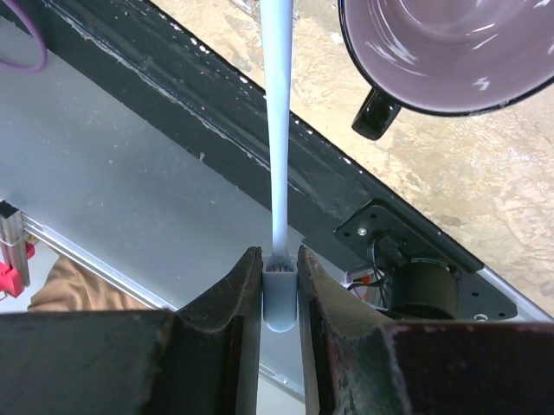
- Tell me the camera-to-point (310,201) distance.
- 34.9 centimeters
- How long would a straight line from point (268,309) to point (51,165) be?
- 47.9 centimeters
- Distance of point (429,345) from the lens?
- 3.2 centimeters
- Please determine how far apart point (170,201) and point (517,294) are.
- 40.4 centimeters
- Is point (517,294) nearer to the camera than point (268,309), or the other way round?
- point (268,309)
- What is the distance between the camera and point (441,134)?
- 26.3 centimeters
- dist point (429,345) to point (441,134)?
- 26.6 centimeters
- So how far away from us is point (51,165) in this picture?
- 47.1 centimeters
